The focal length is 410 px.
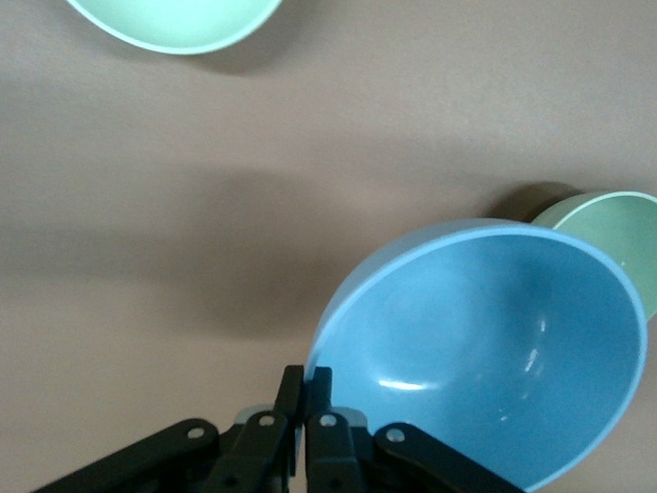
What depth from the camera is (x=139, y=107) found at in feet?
0.884

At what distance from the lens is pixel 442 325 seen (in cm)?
19.6

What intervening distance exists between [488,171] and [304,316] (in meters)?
0.188

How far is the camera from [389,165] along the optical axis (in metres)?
0.306

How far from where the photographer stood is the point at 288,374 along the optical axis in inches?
6.02

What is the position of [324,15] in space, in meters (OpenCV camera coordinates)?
(-0.002, -0.152, 0.267)

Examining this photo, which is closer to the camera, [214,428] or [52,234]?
[214,428]

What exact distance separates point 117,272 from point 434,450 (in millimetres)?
274

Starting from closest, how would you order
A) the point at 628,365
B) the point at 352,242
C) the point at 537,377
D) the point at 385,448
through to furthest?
the point at 385,448 → the point at 628,365 → the point at 537,377 → the point at 352,242

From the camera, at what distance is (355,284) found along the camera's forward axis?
13.8 cm

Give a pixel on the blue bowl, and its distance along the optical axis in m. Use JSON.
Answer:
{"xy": [486, 357], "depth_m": 0.197}

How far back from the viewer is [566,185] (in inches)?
13.10

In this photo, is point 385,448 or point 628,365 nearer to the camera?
point 385,448

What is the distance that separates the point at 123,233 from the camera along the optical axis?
29.4 cm

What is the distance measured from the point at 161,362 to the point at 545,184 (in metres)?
0.347

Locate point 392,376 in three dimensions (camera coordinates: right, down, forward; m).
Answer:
(0.032, 0.064, 0.200)

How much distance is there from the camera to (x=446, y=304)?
7.58 inches

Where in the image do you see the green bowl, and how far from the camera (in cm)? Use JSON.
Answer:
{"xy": [617, 232], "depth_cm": 33.1}

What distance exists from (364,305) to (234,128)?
167 millimetres
